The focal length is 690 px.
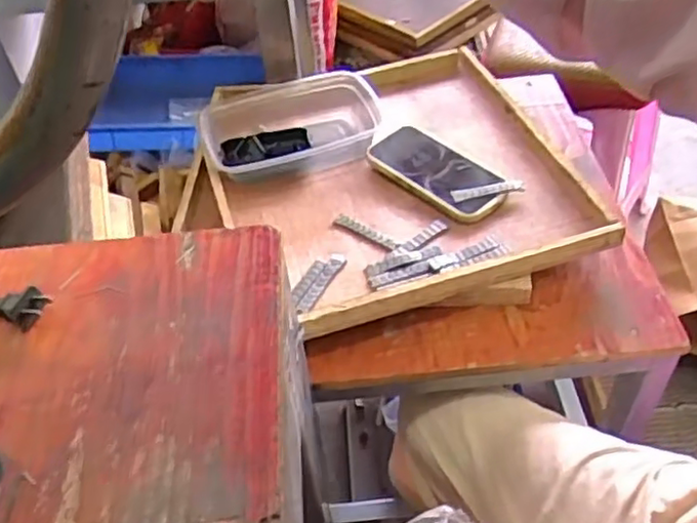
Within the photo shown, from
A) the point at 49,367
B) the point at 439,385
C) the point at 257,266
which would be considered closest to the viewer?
the point at 49,367

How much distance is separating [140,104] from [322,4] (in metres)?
0.468

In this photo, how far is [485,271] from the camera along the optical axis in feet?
2.260

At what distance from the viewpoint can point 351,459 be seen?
1.175 meters

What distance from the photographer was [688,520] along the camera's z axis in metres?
0.517

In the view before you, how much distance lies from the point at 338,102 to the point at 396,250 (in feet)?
0.930

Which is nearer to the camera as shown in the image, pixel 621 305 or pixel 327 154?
pixel 621 305

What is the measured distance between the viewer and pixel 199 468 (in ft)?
1.274

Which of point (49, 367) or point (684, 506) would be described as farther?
point (684, 506)

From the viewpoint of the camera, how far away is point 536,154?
0.822 m

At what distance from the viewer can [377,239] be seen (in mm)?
747

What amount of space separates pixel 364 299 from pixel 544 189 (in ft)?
0.847

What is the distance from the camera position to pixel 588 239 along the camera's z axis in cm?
70.7

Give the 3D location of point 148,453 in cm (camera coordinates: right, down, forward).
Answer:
(-11.5, 11.1, 39.7)

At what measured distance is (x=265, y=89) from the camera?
93.8 centimetres

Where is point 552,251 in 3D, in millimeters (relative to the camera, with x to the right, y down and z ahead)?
(208, -10, 702)

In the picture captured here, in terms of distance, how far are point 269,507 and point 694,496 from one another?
1.174ft

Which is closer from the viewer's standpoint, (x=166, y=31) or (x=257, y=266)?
(x=257, y=266)

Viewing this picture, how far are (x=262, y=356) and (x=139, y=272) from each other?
0.122 meters

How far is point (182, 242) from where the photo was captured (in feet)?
1.666

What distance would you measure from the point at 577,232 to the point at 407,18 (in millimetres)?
1010

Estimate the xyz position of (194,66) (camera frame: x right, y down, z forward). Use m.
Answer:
(-0.318, -0.402, 1.418)

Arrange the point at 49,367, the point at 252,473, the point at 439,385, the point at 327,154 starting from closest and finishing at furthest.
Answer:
the point at 252,473
the point at 49,367
the point at 439,385
the point at 327,154
